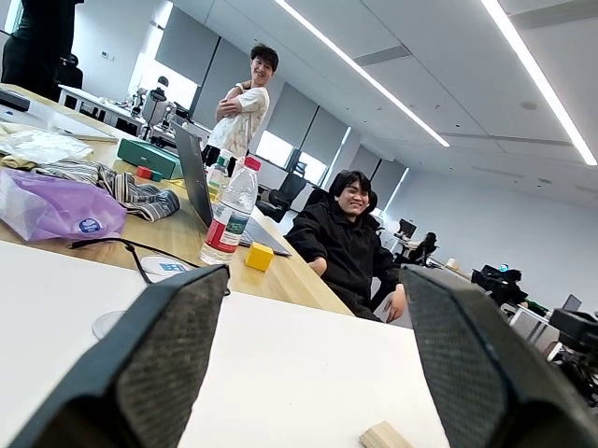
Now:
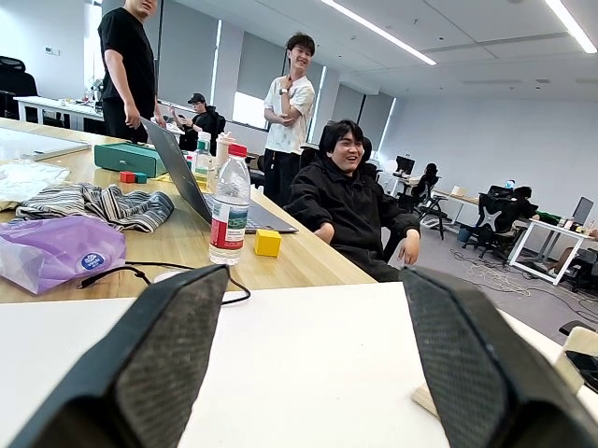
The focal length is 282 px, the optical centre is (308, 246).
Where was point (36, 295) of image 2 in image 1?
[27, 242]
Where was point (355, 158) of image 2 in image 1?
[359, 205]
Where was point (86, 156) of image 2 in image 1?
[111, 147]
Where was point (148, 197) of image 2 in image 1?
[158, 192]
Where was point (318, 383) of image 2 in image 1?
[275, 387]
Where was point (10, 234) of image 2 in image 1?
[22, 181]
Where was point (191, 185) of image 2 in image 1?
[201, 188]
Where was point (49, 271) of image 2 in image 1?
[47, 223]
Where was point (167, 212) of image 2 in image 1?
[172, 209]
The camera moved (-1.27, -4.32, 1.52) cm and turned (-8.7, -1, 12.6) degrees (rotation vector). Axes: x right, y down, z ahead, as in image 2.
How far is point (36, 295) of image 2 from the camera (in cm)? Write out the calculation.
Same point in image 1: (27, 242)
Lens distortion: small
Without the rotation = (27, 242) rotated by (8.7, 1, -12.6) degrees = (38, 260)
Shift in y = 260 - 295 = -35 px
Pixels from centre = 260 - 246 = 14 px
Depth = (focal length * move down - pixels from centre * move ahead) / shift = (282 * (-4.32) - 14 * 1.52) / (-35) = (-1218.24 - 21.28) / (-35) = -1239.52 / (-35) = 35.4 cm
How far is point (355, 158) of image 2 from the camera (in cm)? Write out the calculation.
Same point in image 1: (359, 205)
Lens distortion: small
Without the rotation = (359, 205) rotated by (8.7, 1, -12.6) degrees = (351, 149)
Shift in y = 149 - 158 = -9 px, too small to triangulate
Depth ≈ 134.6 cm
